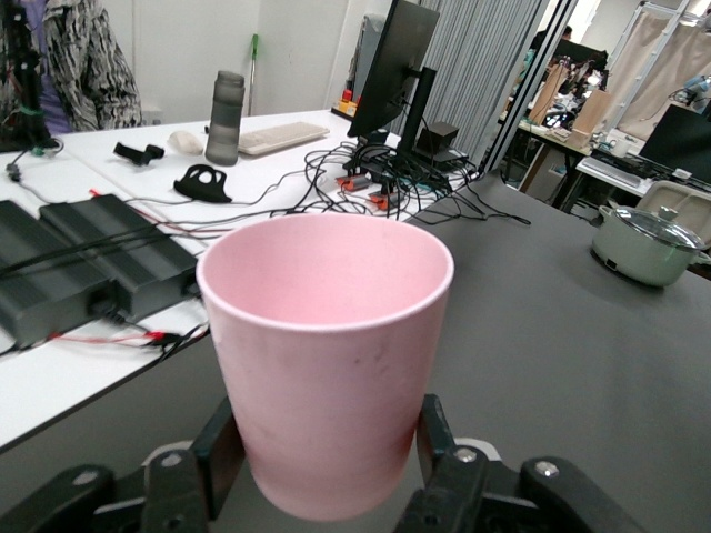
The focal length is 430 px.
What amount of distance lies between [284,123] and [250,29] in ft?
4.72

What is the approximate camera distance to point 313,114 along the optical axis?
1680 millimetres

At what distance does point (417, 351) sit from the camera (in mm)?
109

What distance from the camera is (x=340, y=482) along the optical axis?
124mm

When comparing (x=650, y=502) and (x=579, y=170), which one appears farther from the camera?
(x=579, y=170)

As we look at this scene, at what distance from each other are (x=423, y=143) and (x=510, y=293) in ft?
2.49

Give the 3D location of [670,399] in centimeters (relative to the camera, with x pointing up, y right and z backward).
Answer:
(-23.4, 56.9, -78.0)

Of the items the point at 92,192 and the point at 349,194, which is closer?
the point at 92,192

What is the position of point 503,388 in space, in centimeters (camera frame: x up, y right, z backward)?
(-18.6, 22.9, -68.1)

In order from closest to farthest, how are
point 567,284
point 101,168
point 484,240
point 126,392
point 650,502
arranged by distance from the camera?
point 126,392
point 650,502
point 101,168
point 567,284
point 484,240

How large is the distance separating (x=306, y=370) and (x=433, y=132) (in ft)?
4.86

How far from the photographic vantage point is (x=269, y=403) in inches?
4.24

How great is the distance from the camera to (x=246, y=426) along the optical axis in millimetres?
123

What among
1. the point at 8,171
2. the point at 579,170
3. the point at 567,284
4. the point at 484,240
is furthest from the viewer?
the point at 579,170

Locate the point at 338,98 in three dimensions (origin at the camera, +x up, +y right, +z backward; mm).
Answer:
(998, -121, -2478)

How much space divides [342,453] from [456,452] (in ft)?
0.10

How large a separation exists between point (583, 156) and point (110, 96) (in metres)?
2.58

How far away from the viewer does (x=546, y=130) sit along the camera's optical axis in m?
2.78

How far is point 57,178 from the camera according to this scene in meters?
0.82

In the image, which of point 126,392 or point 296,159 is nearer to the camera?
point 126,392

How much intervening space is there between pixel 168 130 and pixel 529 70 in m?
1.14

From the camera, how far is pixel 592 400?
71.7 centimetres

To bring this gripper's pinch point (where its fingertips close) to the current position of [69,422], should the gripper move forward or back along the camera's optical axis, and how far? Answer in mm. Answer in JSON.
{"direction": "forward", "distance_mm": 285}

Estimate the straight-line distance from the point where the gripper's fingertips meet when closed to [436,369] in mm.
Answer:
533

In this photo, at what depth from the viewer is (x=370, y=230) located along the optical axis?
153 mm

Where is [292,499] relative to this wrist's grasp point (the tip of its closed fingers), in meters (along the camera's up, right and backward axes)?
(-0.007, -0.010, 0.034)

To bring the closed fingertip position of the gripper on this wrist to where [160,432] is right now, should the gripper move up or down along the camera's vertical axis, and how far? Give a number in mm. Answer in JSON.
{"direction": "down", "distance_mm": 114}
